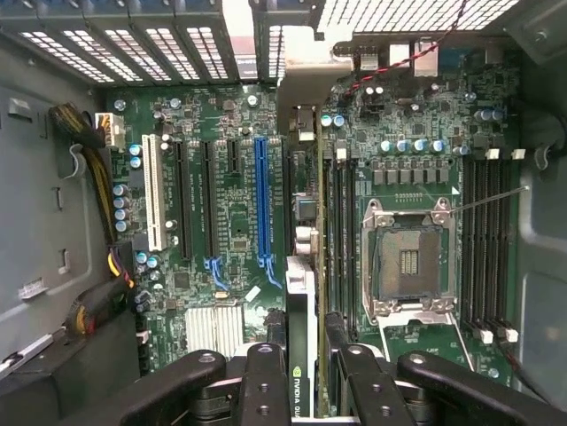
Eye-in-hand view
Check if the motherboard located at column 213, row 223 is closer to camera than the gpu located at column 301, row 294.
No

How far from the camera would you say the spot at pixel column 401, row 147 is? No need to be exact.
10 in

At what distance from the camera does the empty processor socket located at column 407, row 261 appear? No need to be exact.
11 in

